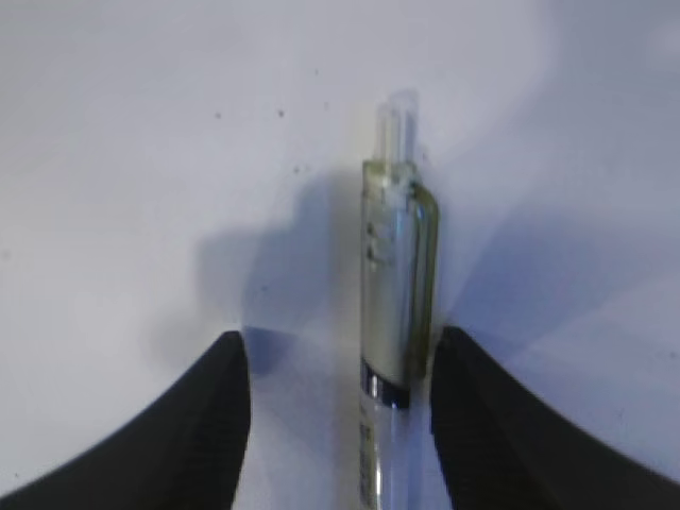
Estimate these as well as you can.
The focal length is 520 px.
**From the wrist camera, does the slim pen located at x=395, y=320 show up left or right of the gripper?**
The answer is right.

